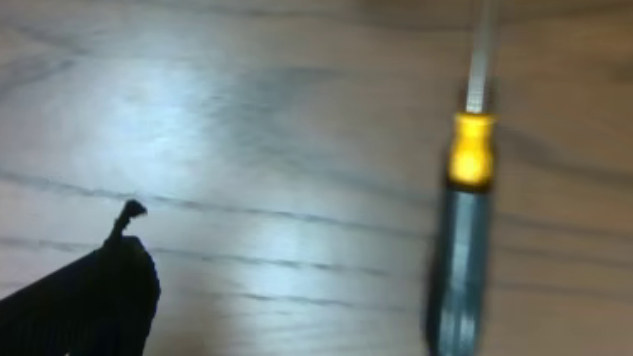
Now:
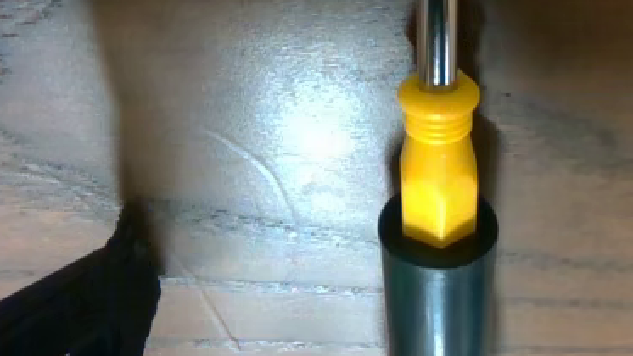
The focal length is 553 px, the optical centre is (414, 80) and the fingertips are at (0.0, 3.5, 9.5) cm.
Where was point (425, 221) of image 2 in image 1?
[464, 173]
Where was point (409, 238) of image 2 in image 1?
[455, 181]
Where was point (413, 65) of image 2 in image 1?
[457, 107]
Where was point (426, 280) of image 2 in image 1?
[463, 200]
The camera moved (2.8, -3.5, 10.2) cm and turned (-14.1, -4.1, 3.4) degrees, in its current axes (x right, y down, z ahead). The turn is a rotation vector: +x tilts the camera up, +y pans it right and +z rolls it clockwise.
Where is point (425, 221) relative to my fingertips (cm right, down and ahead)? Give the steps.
In image 1: (464, 173)
Lens distortion: small
With the camera's turn undone = (464, 173) rotated by (14.1, 4.1, -3.4) degrees = (505, 32)
Disparity in y = 32 − 221 = -189 px
Pixels from centre = 32 − 80 = -48 px
Depth = (focal length × move down − pixels from centre × move ahead) ÷ disparity = (553 × (-3.5) − (-48) × 10.2) ÷ (-189) = (-1935.5 − (-489.6)) ÷ (-189) = -1445.9 ÷ (-189) = 7.7 cm
Right of the camera = (x − centre x) × depth ÷ focal length = (425 − 414) × 7.7 ÷ 553 = 0.2 cm
Down from the camera = (y − centre y) × depth ÷ focal length = (221 − 80) × 7.7 ÷ 553 = 2.0 cm
Offset = (right, down, depth) − fingertips = (0.2, 2.0, 7.7) − (0.0, 3.5, 9.5) = (0.2, -1.5, -1.8) cm
Between the fingers? no
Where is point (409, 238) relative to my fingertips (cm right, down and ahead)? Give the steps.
In image 1: (455, 181)
Lens distortion: small
With the camera's turn undone = (455, 181) rotated by (14.1, 4.1, -3.4) degrees = (496, 40)
Disparity in y = 40 − 238 = -198 px
Pixels from centre = 40 − 80 = -40 px
Depth = (focal length × move down − pixels from centre × move ahead) ÷ disparity = (553 × (-3.5) − (-40) × 10.2) ÷ (-198) = (-1935.5 − (-408)) ÷ (-198) = -1527.5 ÷ (-198) = 7.7 cm
Right of the camera = (x − centre x) × depth ÷ focal length = (409 − 414) × 7.7 ÷ 553 = -0.1 cm
Down from the camera = (y − centre y) × depth ÷ focal length = (238 − 80) × 7.7 ÷ 553 = 2.2 cm
Offset = (right, down, depth) − fingertips = (-0.1, 2.2, 7.7) − (0.0, 3.5, 9.5) = (-0.1, -1.3, -1.8) cm
Between the fingers? no
